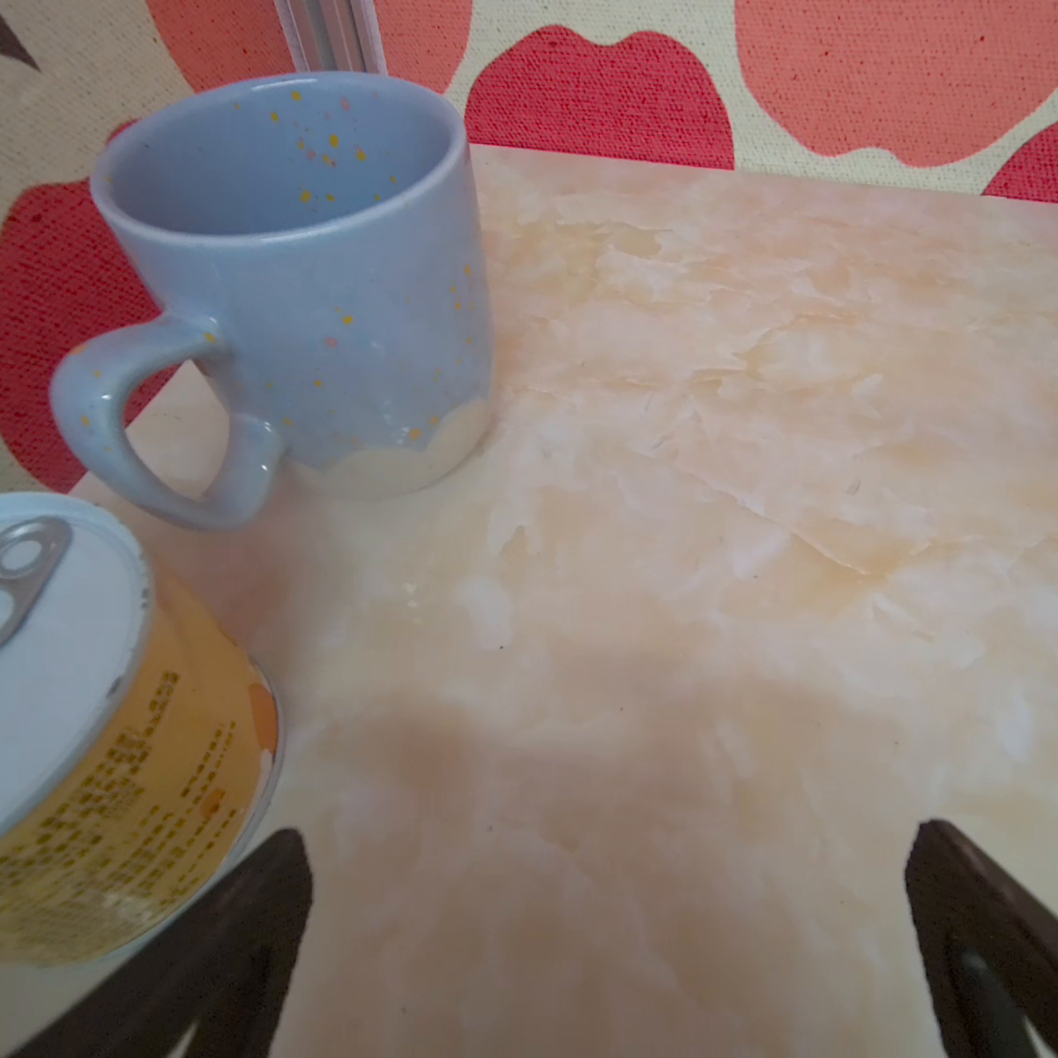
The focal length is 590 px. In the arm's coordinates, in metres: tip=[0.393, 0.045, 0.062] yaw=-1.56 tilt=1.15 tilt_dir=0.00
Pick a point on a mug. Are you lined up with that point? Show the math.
Mug: pixel (285, 200)
Going straight down, the gripper lands at: (597, 905)
Offset right in the picture ~ -0.101 m
Offset up in the picture ~ 0.176 m
Picture right, in the arm's axes = (cos(yaw), sin(yaw)) = (cos(-1.56), sin(-1.56)) = (0.011, -1.000)
Picture up, in the arm's axes = (-sin(yaw), cos(yaw)) = (1.000, 0.011)
Move = offset right * picture right + offset up * picture up = -0.101 * (0.011, -1.000) + 0.176 * (1.000, 0.011) = (0.175, 0.103) m
Target = tip + move = (0.393, 0.045) + (0.175, 0.103) = (0.568, 0.148) m
Length of the move = sqrt(0.175**2 + 0.103**2) = 0.203 m
Lined up (within 0.02 m)? 0.203 >= 0.02, so no
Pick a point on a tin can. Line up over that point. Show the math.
Tin can: pixel (26, 721)
Going straight down, the gripper lands at: (597, 905)
Offset right in the picture ~ -0.098 m
Offset up in the picture ~ 0.018 m
Picture right, in the arm's axes = (cos(yaw), sin(yaw)) = (cos(-1.56), sin(-1.56)) = (0.011, -1.000)
Picture up, in the arm's axes = (-sin(yaw), cos(yaw)) = (1.000, 0.011)
Move = offset right * picture right + offset up * picture up = -0.098 * (0.011, -1.000) + 0.018 * (1.000, 0.011) = (0.017, 0.098) m
Target = tip + move = (0.393, 0.045) + (0.017, 0.098) = (0.410, 0.143) m
Length of the move = sqrt(0.017**2 + 0.098**2) = 0.099 m
Lined up before moving (within 0.02 m)? 0.099 >= 0.02, so no
